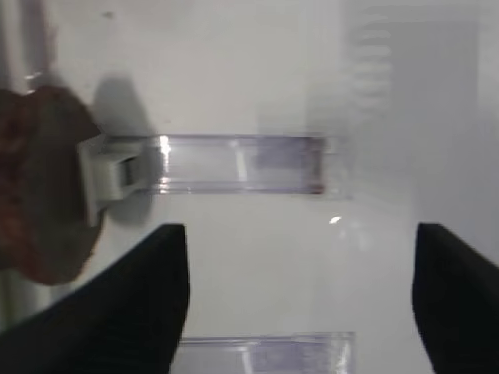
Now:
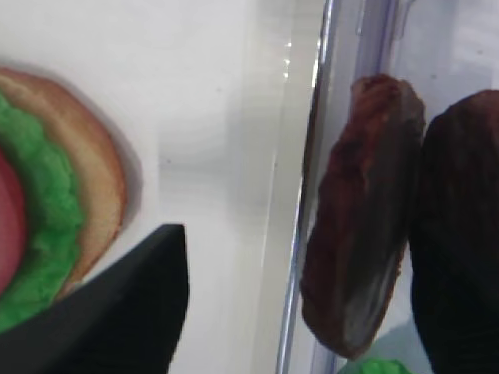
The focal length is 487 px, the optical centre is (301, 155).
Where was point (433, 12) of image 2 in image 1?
[71, 41]
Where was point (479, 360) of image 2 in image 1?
on the gripper
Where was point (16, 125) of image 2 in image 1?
out of view
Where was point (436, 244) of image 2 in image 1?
on the gripper
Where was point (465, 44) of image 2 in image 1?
[101, 61]
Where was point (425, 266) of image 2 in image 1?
on the gripper
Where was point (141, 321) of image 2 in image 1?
on the gripper
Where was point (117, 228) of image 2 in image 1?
out of view
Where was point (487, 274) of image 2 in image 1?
on the gripper
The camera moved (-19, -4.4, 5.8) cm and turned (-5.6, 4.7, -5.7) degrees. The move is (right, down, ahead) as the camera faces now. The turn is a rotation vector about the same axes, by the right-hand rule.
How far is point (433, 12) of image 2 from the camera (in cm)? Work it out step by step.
In image 1: (71, 41)
Lens distortion: small
Without the rotation = (71, 41) rotated by (5.6, -4.7, 5.7) degrees = (28, -43)
Shift in x = 28 - 433 = -405 px
Pixels from centre = 28 - 301 = -273 px
Depth = (focal length * move right - pixels from centre * move ahead) / shift = (487 * (-19) - (-273) * 5.8) / (-405) = (-9253 - (-1583.4)) / (-405) = -7669.6 / (-405) = 18.9 cm
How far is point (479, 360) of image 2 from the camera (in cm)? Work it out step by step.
In image 1: it moves with the camera, so can't triangulate
Depth ~ 8.3 cm
